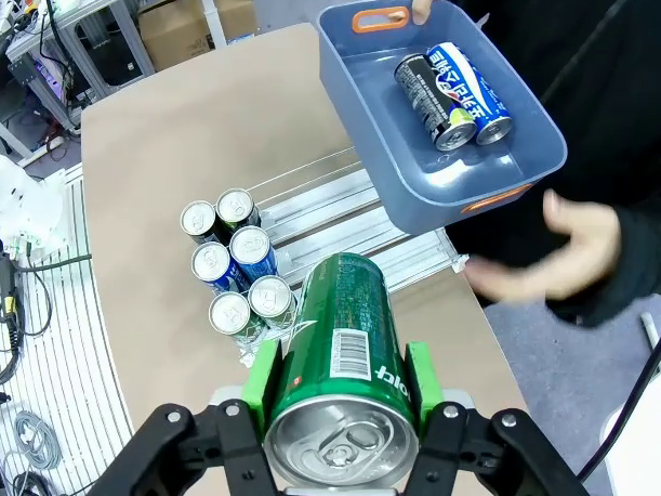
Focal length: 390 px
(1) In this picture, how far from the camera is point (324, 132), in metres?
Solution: 0.713 m.
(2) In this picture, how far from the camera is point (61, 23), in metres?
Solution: 1.169 m.
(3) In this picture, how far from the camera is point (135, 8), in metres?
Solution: 1.607 m.
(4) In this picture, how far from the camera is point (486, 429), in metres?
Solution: 0.104 m.
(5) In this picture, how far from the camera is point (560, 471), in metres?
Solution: 0.078 m.
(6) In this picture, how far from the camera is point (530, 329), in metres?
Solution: 1.497 m.
